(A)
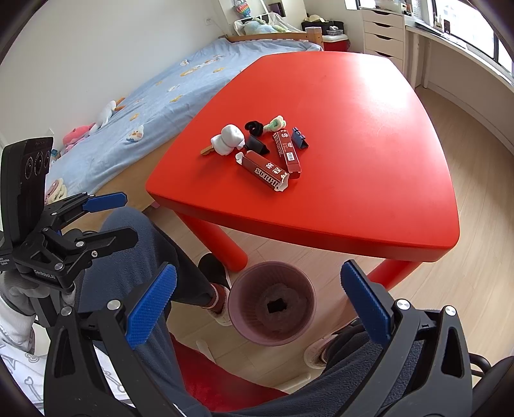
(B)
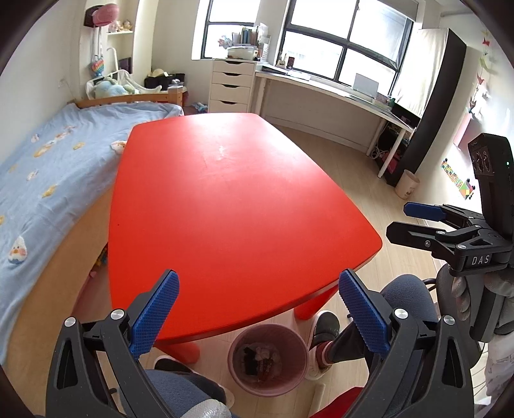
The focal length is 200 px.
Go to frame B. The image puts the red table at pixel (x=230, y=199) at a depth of thirty-eight centimetres.
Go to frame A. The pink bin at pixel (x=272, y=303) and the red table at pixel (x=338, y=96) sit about sixty centimetres from each other.
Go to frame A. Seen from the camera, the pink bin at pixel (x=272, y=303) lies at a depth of fifty-eight centimetres.
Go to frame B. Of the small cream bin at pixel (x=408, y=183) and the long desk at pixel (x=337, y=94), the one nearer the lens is the long desk.
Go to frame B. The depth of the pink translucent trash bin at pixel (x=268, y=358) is fifty-five centimetres.
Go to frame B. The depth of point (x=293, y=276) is twenty-nine centimetres.
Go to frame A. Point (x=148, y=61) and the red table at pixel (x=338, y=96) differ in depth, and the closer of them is the red table at pixel (x=338, y=96).
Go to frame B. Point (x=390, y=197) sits one hundred forty-seven centimetres from the camera.
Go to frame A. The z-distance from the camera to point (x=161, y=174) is thirty-four centimetres.
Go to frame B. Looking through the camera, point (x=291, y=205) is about forty centimetres away.
